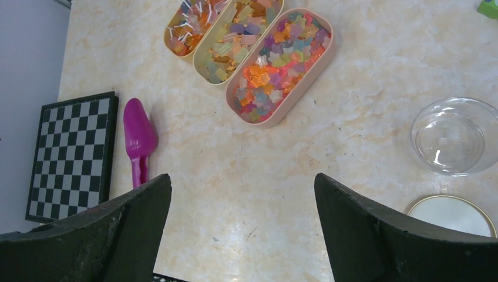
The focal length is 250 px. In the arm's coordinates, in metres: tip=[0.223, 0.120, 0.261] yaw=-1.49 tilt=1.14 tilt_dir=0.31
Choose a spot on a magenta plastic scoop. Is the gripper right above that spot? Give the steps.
Magenta plastic scoop: pixel (140, 136)
Where the gripper would land: (323, 190)
Error right in the image: about -0.326 m
Error up in the image: about 0.104 m
Image right, in the arm's axes = (cos(yaw), sin(yaw)) = (cos(-1.49), sin(-1.49)) = (0.081, -0.997)
Image up, in the arm's axes = (-sin(yaw), cos(yaw)) = (0.997, 0.081)
Move = error right * image right + error up * image up = -0.326 * (0.081, -0.997) + 0.104 * (0.997, 0.081) = (0.077, 0.333) m
Target = tip + move = (0.223, 0.120) + (0.077, 0.333) = (0.300, 0.453) m
Length of the move = sqrt(0.077^2 + 0.333^2) = 0.342 m
Lined up (within 0.02 m)? 0.342 >= 0.02, so no
